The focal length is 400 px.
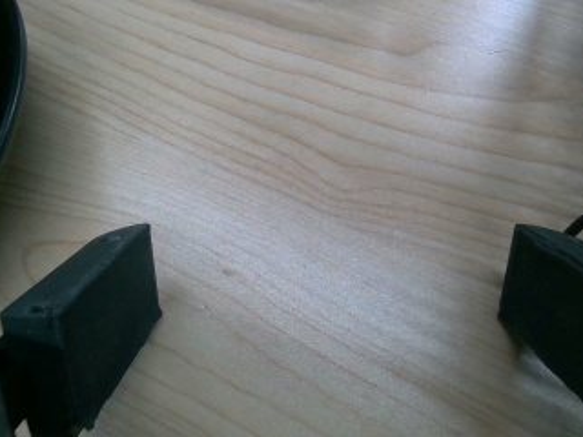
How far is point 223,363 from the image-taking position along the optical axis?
0.094 meters

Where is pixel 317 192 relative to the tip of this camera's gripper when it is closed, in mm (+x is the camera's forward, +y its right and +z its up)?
(3, -2, 14)

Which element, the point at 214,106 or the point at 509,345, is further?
the point at 214,106

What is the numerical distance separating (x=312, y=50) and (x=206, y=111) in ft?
0.150

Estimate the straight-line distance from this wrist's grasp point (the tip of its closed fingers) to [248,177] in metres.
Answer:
0.030

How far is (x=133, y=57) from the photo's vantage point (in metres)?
0.142

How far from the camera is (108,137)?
0.125 meters

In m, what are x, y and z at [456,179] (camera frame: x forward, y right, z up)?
(0.116, 0.049, 0.012)

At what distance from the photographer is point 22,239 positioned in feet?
0.358

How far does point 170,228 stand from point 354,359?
0.196 feet

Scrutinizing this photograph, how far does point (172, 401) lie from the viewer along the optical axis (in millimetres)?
90

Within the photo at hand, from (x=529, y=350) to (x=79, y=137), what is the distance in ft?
0.461

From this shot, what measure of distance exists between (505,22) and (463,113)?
0.170 feet

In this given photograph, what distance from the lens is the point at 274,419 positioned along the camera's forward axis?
0.088m

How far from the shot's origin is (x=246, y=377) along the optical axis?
3.62 inches

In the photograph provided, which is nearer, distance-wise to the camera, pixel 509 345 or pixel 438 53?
pixel 509 345

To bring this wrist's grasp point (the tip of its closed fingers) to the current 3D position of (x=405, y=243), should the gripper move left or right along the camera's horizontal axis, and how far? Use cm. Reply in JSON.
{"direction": "right", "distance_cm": 2.1}

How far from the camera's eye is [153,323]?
9.7 centimetres

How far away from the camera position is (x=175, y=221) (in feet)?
0.365

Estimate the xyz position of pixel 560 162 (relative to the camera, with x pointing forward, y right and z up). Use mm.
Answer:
(118, 81, 17)

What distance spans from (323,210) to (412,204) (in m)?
0.026

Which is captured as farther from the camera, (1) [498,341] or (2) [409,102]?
(2) [409,102]

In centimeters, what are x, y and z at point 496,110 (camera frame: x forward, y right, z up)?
(12.8, 6.7, 3.5)

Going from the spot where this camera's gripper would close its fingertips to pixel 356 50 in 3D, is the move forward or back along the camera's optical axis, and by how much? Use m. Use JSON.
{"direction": "forward", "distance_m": 0.030}

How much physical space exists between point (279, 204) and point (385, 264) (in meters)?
0.034
